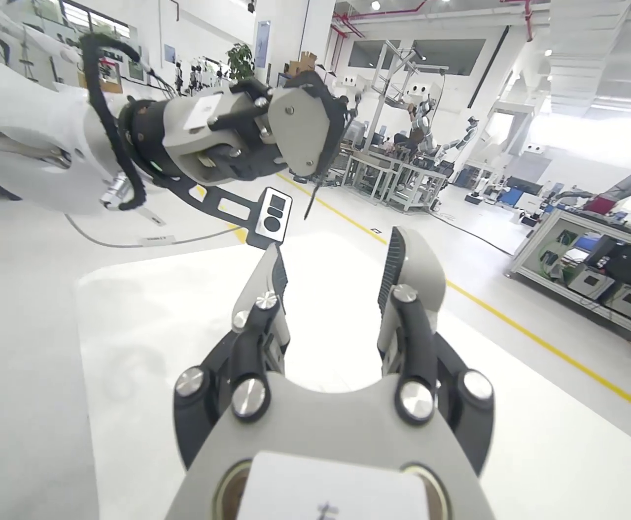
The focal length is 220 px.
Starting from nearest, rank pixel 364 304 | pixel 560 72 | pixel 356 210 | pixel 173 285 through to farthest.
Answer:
pixel 173 285
pixel 364 304
pixel 356 210
pixel 560 72

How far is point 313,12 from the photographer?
4275 millimetres

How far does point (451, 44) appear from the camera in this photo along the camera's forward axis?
17.610 ft

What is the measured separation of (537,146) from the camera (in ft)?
17.751

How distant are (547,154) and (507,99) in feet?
5.451

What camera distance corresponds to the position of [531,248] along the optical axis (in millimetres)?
2560

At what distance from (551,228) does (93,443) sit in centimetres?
346.8

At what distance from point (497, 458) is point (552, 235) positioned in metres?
3.113

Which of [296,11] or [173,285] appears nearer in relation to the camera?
[173,285]

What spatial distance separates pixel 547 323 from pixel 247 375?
285.0 centimetres

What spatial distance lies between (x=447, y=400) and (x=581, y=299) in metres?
3.457

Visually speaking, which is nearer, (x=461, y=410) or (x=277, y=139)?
(x=461, y=410)

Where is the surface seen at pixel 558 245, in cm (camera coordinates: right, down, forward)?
(250.7, 2.4, 245.5)

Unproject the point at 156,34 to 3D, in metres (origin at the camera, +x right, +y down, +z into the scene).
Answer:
(-4.239, -4.961, 5.193)

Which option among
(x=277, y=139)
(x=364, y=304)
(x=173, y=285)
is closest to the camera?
(x=277, y=139)

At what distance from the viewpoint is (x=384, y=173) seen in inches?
168.50

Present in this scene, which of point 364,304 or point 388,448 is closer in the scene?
point 388,448

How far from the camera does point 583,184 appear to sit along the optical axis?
4832mm

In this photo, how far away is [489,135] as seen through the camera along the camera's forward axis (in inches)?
224.01

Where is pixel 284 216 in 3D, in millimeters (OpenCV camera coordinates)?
(-57, -30, 249)

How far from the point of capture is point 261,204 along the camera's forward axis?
24.5cm

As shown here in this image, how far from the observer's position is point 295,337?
359 millimetres

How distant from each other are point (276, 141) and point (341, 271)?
456 mm
